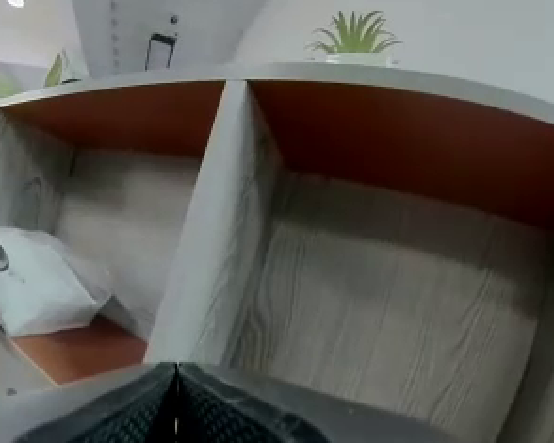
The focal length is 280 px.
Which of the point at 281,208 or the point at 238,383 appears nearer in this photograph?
the point at 238,383

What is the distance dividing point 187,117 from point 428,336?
25.4 cm

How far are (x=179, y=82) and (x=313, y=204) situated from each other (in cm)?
15.4

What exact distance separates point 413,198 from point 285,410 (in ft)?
0.715

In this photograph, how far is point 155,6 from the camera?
1831 mm

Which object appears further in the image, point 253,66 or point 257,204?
point 257,204

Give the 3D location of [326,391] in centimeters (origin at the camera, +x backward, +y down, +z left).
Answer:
(-22.3, 13.8, -4.8)

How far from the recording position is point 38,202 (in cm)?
29.1

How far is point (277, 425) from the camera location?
0.066 metres

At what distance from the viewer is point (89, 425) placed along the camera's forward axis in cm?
5.0

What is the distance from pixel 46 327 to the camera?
0.545 feet

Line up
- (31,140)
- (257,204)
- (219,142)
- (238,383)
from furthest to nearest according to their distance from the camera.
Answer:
(31,140), (257,204), (219,142), (238,383)

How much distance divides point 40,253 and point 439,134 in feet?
0.978

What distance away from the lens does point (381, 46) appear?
0.624 ft

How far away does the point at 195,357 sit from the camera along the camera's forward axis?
0.519 feet

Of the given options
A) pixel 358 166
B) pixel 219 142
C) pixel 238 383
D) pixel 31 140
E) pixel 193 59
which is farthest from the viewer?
pixel 193 59

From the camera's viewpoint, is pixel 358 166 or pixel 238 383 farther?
pixel 358 166

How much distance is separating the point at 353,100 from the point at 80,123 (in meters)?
0.268

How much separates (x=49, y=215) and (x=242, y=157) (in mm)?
332

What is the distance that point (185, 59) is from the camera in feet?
8.136

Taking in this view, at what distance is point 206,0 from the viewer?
1.777 meters

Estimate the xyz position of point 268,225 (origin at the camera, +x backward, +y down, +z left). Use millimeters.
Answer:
(-247, 3, 7)

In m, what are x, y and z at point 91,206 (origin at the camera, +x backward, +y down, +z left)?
(-0.310, -0.021, 0.234)
